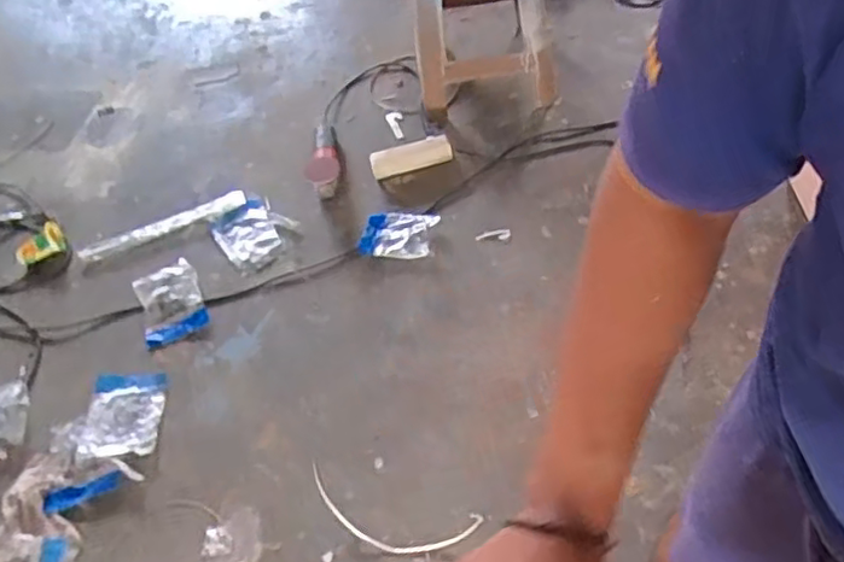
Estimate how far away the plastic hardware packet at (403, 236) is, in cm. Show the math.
Endpoints: (356, 247), (430, 250)
Physical span ~ 17.6 cm
Apparent span = sqrt((430 - 356)**2 + (250 - 247)**2) = 74 px
Focal length ~ 720 px
Distance = focal length * physical span / apparent span = 720 * 17.6 / 74 = 171.2 cm
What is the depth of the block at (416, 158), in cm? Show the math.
Endpoints: (371, 170), (452, 146)
Physical span ~ 21.5 cm
Apparent span = sqrt((452 - 371)**2 + (170 - 146)**2) = 84 px
Distance = focal length * physical span / apparent span = 720 * 21.5 / 84 = 184.3 cm
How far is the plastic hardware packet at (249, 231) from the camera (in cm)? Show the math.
Endpoints: (235, 268), (292, 220)
Physical span ~ 18.0 cm
Apparent span = sqrt((292 - 235)**2 + (268 - 220)**2) = 75 px
Distance = focal length * physical span / apparent span = 720 * 18.0 / 75 = 172.8 cm
